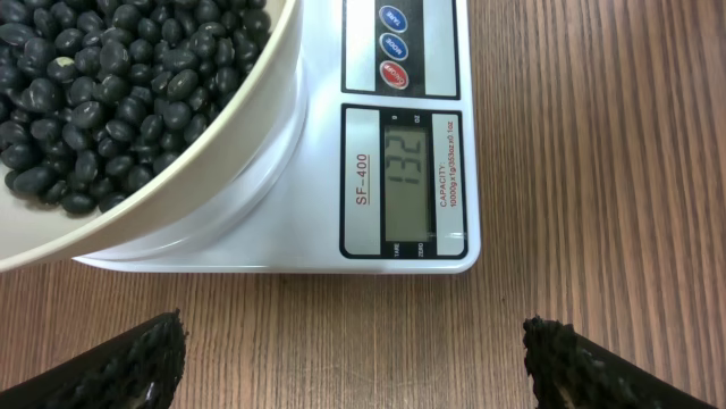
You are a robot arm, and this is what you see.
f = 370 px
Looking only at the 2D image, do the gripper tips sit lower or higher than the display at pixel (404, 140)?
lower

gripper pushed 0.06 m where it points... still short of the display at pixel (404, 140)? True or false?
true

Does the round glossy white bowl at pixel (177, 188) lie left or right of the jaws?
left

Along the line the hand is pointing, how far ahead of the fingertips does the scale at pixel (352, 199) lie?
2.8 in

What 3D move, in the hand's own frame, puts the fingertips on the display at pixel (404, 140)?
0.7 in right; 1.0 in up; 3.5 in forward

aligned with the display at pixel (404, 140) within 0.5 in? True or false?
false

